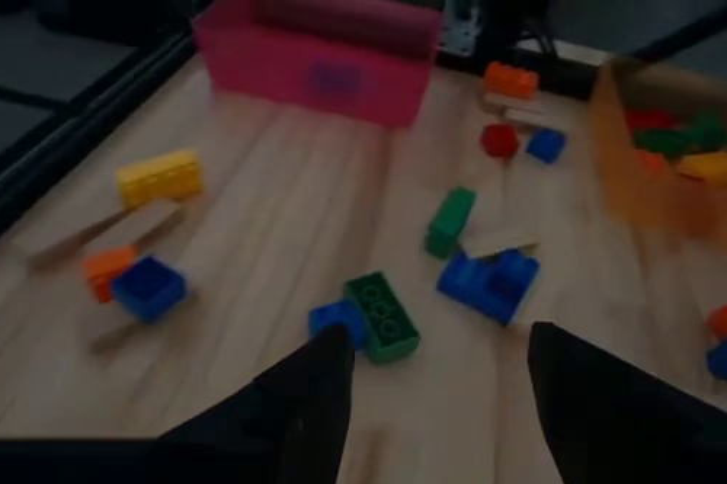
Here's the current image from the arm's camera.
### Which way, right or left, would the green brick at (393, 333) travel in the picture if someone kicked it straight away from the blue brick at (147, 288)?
right

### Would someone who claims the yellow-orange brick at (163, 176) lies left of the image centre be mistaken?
no

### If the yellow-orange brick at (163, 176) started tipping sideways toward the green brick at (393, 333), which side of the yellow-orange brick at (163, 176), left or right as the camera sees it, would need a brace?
right

